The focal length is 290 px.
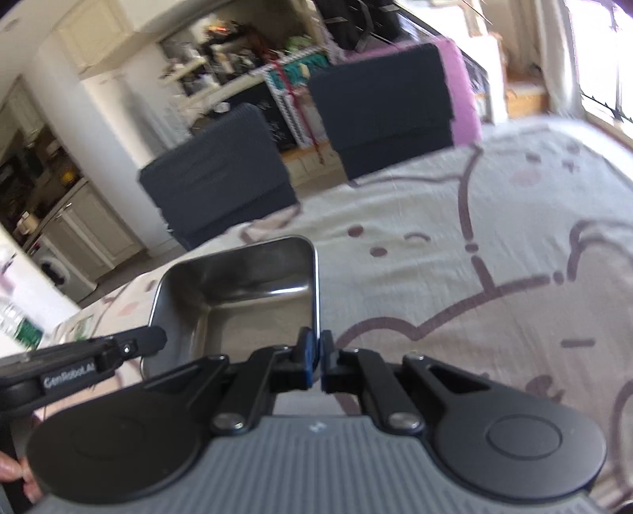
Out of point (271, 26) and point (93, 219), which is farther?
point (93, 219)

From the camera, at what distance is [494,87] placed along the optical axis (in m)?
1.546

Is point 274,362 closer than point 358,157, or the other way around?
point 274,362

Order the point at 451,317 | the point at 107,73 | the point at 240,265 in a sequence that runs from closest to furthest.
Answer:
the point at 240,265, the point at 451,317, the point at 107,73

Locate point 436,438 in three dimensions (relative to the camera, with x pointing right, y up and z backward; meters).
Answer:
(0.024, -0.034, -0.049)

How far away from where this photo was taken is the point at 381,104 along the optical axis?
718mm

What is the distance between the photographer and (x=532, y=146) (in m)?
0.324

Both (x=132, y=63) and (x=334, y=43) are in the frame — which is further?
(x=132, y=63)

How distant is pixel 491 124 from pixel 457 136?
1.892 feet

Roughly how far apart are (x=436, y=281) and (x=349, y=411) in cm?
14.2

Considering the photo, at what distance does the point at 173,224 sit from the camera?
2.658 ft

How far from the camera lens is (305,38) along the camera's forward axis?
4.723ft

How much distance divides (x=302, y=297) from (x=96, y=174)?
2262 millimetres

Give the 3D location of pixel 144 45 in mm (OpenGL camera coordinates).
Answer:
(-1229, 1595, -1366)

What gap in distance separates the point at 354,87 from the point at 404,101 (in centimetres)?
14.9

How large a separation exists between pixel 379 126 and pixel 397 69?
185 mm

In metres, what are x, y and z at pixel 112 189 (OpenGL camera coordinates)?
(-1.511, 0.592, -1.750)

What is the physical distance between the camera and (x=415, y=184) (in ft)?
1.188

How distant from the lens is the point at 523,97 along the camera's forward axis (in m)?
1.569

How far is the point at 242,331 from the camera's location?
20.7cm

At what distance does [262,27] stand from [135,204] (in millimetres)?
1607

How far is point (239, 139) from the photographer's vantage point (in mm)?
707

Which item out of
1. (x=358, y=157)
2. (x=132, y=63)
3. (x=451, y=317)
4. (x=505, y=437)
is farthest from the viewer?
(x=132, y=63)
